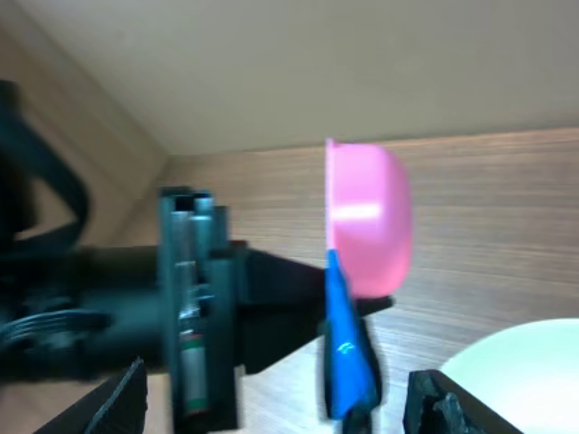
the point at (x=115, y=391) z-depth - 3.1 inches
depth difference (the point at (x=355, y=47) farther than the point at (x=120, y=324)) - 11.9 inches
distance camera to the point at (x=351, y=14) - 17.3 inches
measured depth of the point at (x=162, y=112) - 30.4 inches
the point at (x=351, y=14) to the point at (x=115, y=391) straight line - 17.2 inches
